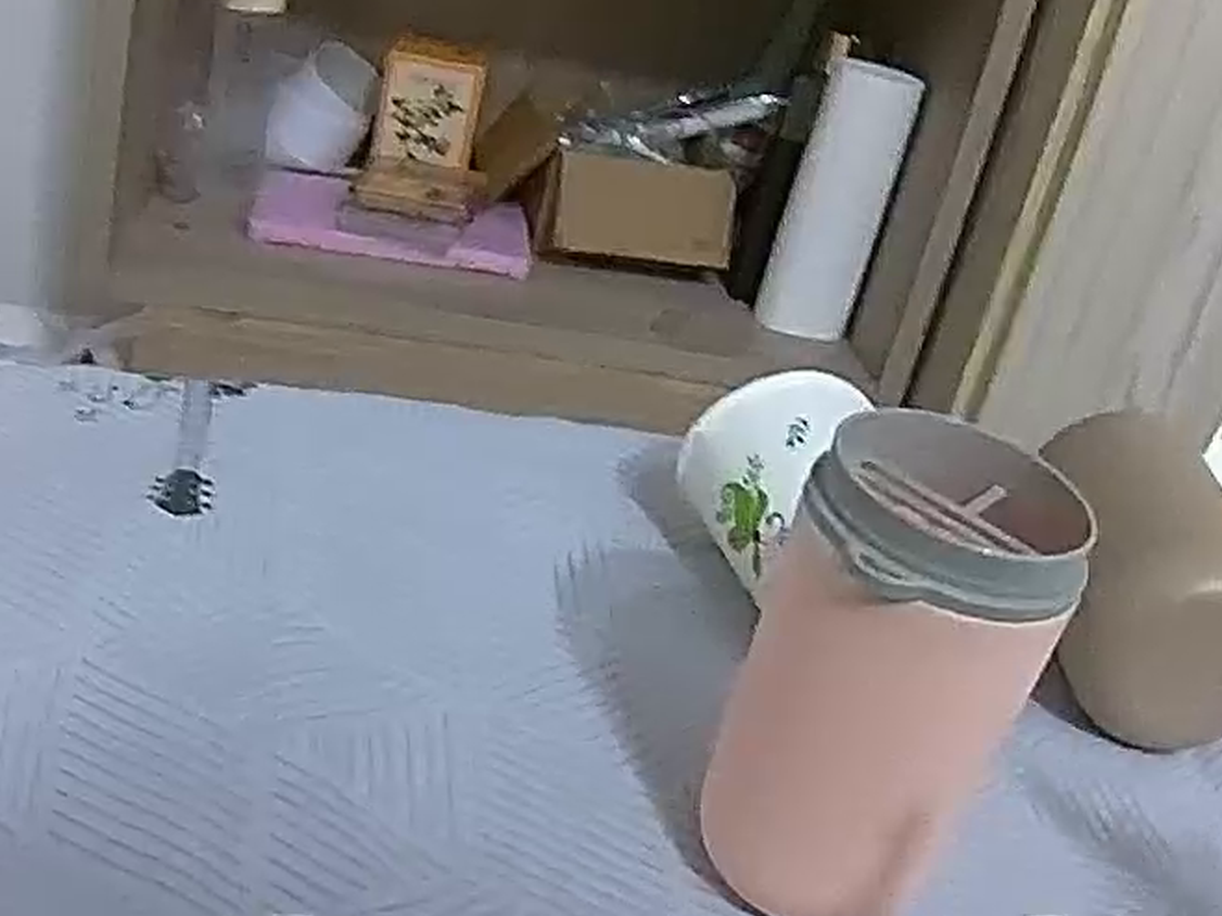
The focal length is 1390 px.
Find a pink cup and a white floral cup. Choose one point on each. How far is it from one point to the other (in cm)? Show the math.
Pink cup: at (868, 698), depth ≈ 28.3 cm
White floral cup: at (757, 477), depth ≈ 41.4 cm
Difference across the image ≈ 6.0 cm
Depth difference = 41.4 - 28.3 = 13.1 cm
Distance = √(difference across the image² + depth difference²) = √(6.0² + 13.1²) = 14.4 cm
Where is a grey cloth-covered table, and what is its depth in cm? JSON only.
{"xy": [195, 738], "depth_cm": 32.8}
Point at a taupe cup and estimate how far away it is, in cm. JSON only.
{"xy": [1165, 607], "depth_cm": 39.9}
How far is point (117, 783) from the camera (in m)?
0.307
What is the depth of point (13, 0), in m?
0.919
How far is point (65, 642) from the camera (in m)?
0.343
